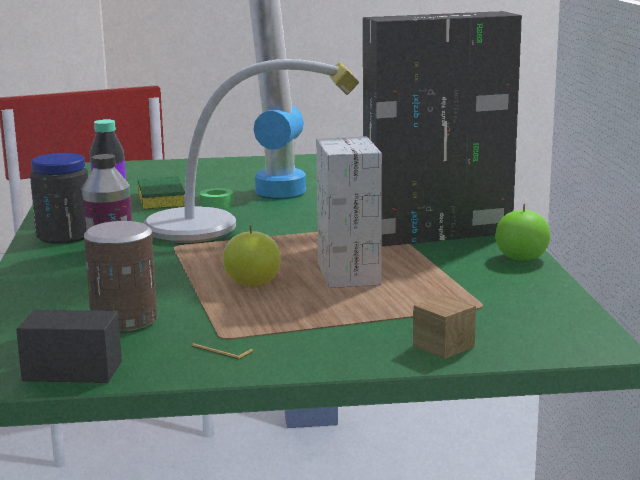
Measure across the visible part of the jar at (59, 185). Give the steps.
Actual size ~ 12.7 cm
Edge pixels: (59, 153), (59, 243)
Size in pixels = 243 - 153 = 90 px
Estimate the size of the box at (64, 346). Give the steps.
Actual size ~ 10.0 cm
Edge pixels: (18, 346), (120, 346)
Size in pixels = 120 - 18 = 102 px
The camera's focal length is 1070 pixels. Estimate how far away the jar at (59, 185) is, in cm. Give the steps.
Depth = focal length * actual size / size in pixels = 1070 * 12.7 / 90 = 151.0 cm
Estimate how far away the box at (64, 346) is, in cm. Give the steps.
Depth = focal length * actual size / size in pixels = 1070 * 10.0 / 102 = 104.9 cm
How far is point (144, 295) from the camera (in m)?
1.18
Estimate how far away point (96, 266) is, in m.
1.16
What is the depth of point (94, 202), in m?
1.40
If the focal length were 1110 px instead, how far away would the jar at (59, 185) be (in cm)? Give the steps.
Depth = focal length * actual size / size in pixels = 1110 * 12.7 / 90 = 156.6 cm
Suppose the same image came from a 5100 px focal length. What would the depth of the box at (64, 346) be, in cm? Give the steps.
Depth = focal length * actual size / size in pixels = 5100 * 10.0 / 102 = 500.0 cm
